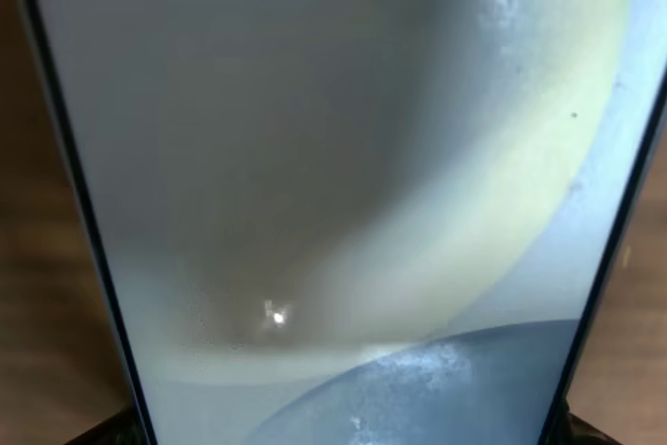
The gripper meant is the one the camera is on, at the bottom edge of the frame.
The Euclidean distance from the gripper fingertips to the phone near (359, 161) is 6.1 cm.
